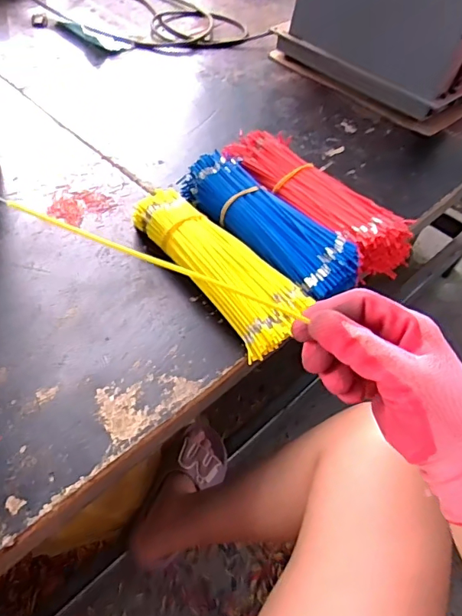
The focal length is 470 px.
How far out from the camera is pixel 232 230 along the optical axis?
1.876ft

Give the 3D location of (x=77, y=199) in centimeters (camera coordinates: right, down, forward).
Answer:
(-19.9, -13.9, 60.2)

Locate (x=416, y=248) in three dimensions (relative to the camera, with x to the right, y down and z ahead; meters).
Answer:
(0.525, -0.167, 1.441)

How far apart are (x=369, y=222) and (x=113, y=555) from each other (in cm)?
61.2

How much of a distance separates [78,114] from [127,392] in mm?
497

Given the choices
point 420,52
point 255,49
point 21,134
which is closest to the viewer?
point 21,134

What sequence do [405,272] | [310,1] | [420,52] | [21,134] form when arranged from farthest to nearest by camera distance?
[405,272]
[310,1]
[420,52]
[21,134]

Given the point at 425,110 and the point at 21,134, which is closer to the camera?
the point at 21,134

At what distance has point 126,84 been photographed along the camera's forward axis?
0.812 metres

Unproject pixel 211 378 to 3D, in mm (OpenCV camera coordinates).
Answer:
(-20, 70, 463)

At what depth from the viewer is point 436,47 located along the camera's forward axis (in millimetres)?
750

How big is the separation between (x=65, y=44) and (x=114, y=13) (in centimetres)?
16.8

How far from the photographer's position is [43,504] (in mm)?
358

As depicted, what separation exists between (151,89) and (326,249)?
0.471 meters

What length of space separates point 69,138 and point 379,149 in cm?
46.8

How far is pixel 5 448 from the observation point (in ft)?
1.266

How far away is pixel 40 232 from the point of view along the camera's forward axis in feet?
1.823

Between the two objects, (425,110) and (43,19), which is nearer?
(425,110)

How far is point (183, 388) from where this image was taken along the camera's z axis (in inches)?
17.68

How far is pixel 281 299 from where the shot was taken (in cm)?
48.6

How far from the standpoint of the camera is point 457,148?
2.645 feet

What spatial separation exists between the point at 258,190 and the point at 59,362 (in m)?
0.307

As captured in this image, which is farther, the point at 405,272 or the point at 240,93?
the point at 405,272
